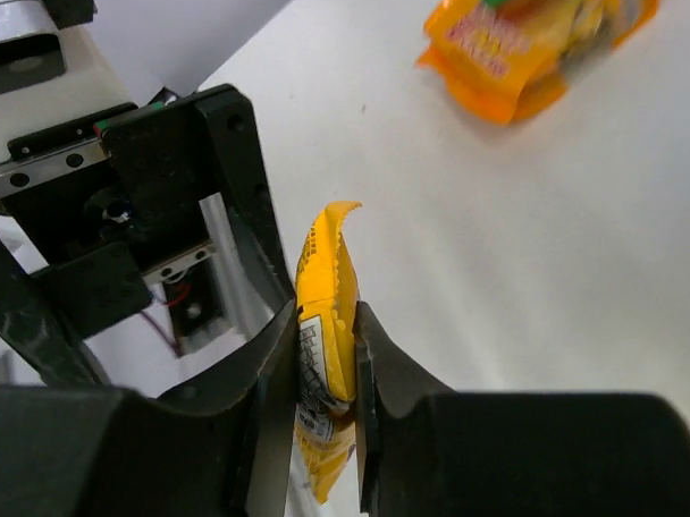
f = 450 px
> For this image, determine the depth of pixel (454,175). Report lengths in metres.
0.437
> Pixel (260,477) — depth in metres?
0.076
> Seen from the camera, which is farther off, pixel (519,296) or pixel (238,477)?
pixel (519,296)
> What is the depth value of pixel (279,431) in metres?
0.097
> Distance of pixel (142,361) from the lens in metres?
0.602
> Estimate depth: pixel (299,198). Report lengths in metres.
0.532
